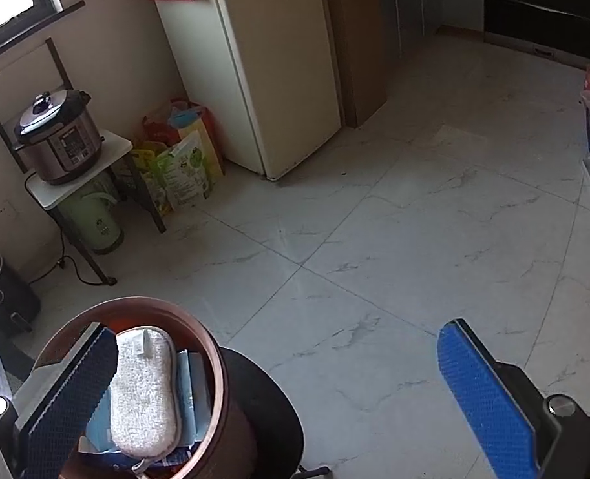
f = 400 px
What's the depth to the grey sponge? [inches]
Answer:
15.4 inches
Where along the depth axis is the surface at (8, 302), counting from the camera? [inches]
Answer:
48.3 inches
